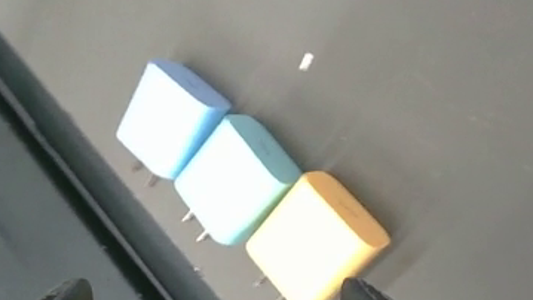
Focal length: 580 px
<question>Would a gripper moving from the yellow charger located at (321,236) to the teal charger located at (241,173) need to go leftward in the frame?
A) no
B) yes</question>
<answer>B</answer>
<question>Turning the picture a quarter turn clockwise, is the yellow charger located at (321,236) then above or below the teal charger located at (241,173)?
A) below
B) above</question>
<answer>A</answer>
